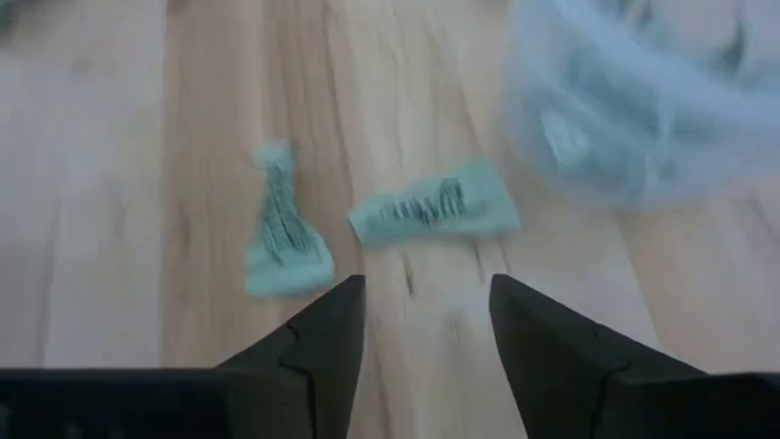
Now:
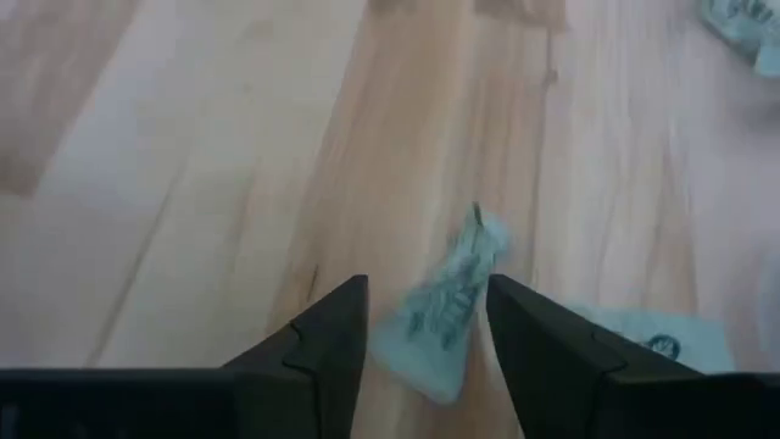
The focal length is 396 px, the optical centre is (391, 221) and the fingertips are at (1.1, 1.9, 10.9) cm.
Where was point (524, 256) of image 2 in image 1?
[340, 169]
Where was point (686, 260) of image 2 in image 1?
[461, 108]
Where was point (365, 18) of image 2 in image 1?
[168, 20]
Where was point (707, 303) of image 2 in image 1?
[483, 139]
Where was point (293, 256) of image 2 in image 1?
[166, 229]
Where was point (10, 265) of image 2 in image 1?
out of view
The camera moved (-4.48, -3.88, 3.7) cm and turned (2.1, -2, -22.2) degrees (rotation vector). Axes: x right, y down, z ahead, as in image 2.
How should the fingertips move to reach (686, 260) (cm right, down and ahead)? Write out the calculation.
Match in image 1: (461, 108)
Lens distortion: small
Corrected for the turn = (461, 108) rotated by (-2.1, 2, 22.2) degrees = (509, 160)
Shift in x = 509 - 686 = -177 px
Pixels from centre = 509 - 391 = 118 px
Depth = (focal length * move right - pixels from centre * move ahead) / shift = (396 * (-4.48) - 118 * 3.7) / (-177) = (-1774.08 - 436.6) / (-177) = -2210.68 / (-177) = 12.5 cm
Right of the camera ~ 9.5 cm
Down from the camera ~ 1.3 cm
Offset = (right, down, depth) - fingertips = (9.5, 1.3, 12.5) - (1.1, 1.9, 10.9) = (8.4, -0.6, 1.6) cm
Would closing now pinch that exact spot? no
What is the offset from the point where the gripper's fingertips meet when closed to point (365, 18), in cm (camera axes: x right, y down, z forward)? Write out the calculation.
Match in image 1: (168, 20)
Lens distortion: small
Corrected for the turn = (168, 20) rotated by (-2.1, 2, 22.2) degrees = (276, -23)
Shift in x = 276 - 365 = -89 px
Pixels from centre = 276 - 391 = -115 px
Depth = (focal length * move right - pixels from centre * move ahead) / shift = (396 * (-4.48) - (-115) * 3.7) / (-89) = (-1774.08 - (-425.5)) / (-89) = -1348.58 / (-89) = 15.2 cm
Right of the camera = (x - centre x) * depth / focal length = (365 - 391) * 15.2 / 396 = -1.0 cm
Down from the camera = (y - centre y) * depth / focal length = (18 - 221) * 15.2 / 396 = -7.8 cm
Offset = (right, down, depth) - fingertips = (-1.0, -7.8, 15.2) - (1.1, 1.9, 10.9) = (-2.1, -9.7, 4.3) cm
Would closing now pinch that exact spot? no
